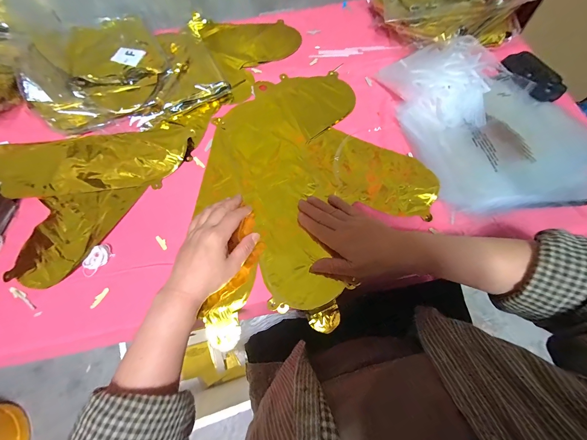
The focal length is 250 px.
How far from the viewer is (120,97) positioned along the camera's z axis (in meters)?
0.442

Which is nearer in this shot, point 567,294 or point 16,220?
point 567,294

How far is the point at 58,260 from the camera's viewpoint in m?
0.351

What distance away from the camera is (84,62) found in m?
0.434

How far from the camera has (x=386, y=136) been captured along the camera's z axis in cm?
43.0

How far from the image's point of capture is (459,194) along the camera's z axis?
0.356 m

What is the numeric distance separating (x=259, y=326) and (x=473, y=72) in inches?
22.71

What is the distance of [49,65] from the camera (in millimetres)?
403

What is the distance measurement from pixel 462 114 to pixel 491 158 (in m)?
0.087

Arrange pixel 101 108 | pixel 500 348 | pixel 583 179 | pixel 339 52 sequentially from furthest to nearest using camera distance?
pixel 339 52
pixel 101 108
pixel 583 179
pixel 500 348

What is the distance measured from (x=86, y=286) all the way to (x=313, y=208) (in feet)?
1.072

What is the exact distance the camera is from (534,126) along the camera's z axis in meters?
0.392

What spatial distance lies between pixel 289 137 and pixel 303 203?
13.4 centimetres

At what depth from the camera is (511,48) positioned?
18.03 inches

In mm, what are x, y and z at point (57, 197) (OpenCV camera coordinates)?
(-371, -36, 393)

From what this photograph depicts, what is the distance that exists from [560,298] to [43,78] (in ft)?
2.376

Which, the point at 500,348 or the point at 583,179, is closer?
the point at 500,348

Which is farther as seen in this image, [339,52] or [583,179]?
[339,52]

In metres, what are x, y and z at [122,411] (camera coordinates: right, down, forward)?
(-0.152, 0.170, 0.222)

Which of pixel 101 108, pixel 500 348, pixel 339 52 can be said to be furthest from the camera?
pixel 339 52

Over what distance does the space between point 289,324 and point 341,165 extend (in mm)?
320

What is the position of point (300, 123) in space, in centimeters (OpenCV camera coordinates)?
(1.2, -17.2, 44.4)

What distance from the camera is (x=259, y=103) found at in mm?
460
